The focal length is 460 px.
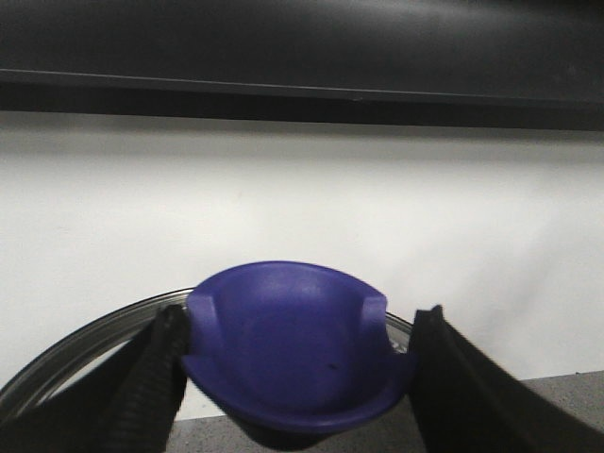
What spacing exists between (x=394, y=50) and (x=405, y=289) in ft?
0.756

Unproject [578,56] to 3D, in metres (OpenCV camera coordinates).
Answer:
(0.192, -0.105, 0.326)

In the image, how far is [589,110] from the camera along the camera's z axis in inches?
12.69

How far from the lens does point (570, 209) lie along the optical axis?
1.461ft

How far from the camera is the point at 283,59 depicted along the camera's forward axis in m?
0.275

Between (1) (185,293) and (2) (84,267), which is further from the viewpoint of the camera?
(2) (84,267)

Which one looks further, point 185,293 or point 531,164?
point 531,164

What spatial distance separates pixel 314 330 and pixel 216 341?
0.102 feet

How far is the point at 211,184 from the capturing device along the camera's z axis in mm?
351

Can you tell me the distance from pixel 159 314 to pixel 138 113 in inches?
7.61

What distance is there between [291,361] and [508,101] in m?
0.254

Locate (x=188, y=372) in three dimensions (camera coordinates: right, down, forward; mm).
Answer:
(-25, 36, 102)

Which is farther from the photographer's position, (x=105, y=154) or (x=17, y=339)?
(x=17, y=339)

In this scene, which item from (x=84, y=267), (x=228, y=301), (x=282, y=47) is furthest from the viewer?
(x=84, y=267)

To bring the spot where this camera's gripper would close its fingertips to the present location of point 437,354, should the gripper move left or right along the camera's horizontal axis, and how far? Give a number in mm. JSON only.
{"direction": "right", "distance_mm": 28}

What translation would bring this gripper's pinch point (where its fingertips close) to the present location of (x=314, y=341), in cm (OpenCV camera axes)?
(0.4, 0.5, 1.8)

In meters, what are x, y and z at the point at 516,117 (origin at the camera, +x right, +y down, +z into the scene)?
(0.145, -0.061, 0.318)

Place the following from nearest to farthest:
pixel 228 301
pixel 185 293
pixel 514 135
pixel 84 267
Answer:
pixel 228 301 < pixel 185 293 < pixel 84 267 < pixel 514 135

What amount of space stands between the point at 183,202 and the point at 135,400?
0.281 m

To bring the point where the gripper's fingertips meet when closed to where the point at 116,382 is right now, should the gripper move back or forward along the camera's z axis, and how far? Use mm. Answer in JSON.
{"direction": "back", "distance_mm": 41}

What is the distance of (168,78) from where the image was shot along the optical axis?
25.9cm

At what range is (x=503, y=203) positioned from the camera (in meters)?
0.424

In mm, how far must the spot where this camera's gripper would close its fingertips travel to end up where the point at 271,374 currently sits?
13

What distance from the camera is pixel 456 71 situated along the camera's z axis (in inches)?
11.88

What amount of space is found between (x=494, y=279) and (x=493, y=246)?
0.038m

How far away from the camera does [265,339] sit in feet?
0.429

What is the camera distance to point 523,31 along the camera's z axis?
31.5 centimetres
